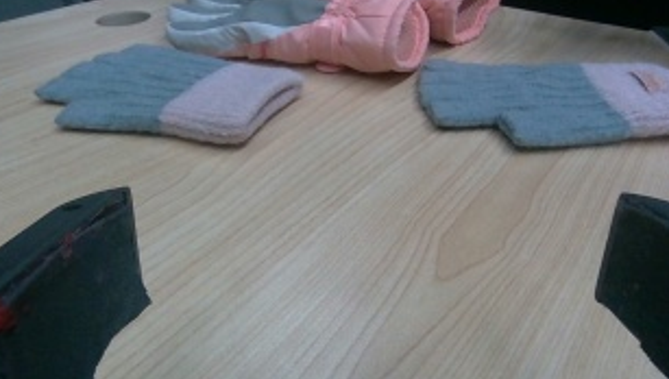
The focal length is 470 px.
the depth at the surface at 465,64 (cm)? I'd say 32.3 centimeters.
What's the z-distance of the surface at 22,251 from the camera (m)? Approximately 0.065 meters.
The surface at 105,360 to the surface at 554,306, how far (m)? roughly 0.149 meters
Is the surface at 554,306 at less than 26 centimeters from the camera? yes
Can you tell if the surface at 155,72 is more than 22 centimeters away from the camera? yes
